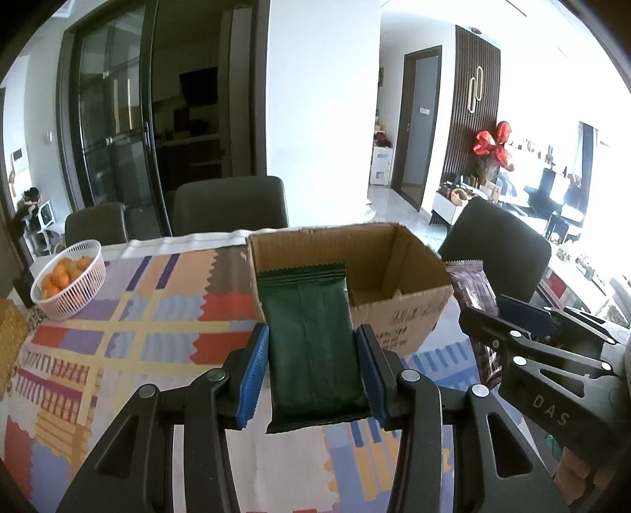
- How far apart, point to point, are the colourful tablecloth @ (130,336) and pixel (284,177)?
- about 117.2 cm
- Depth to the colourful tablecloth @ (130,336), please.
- about 33.5 cm
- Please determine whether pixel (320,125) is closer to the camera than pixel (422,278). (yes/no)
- no
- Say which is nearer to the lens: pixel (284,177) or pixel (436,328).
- pixel (436,328)
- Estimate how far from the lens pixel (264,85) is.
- about 96.6 cm
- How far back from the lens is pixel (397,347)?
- about 30.8 cm
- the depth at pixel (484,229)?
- about 64.2 cm
